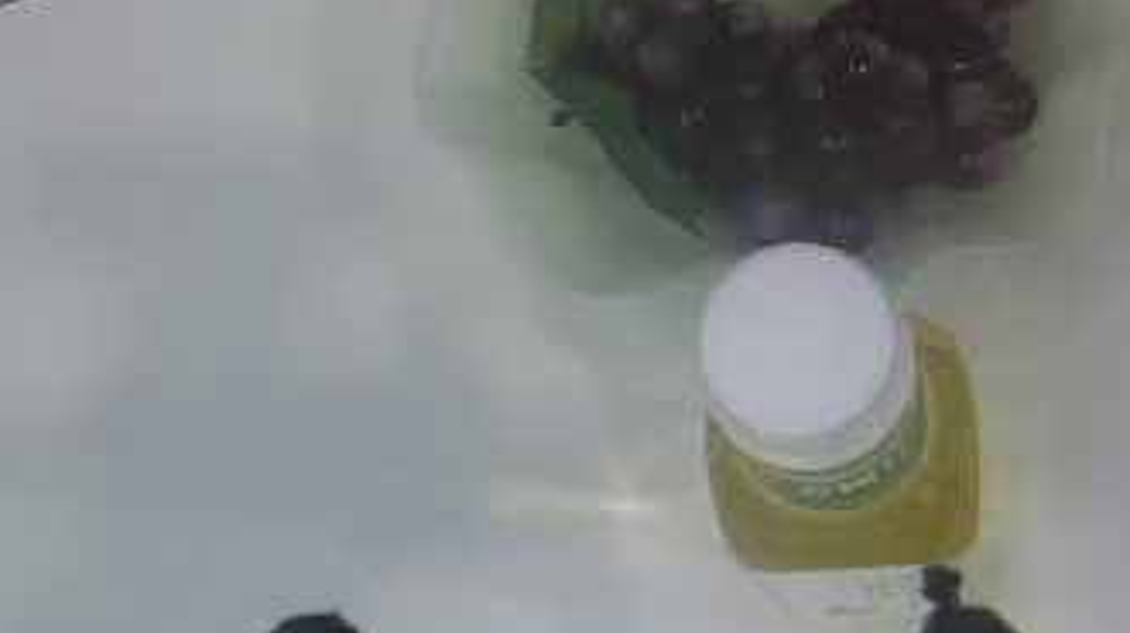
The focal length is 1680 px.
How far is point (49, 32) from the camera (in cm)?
63.8
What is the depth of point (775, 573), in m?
0.38
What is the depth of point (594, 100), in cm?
50.9
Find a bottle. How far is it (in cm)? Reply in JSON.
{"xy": [840, 398], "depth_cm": 30.5}
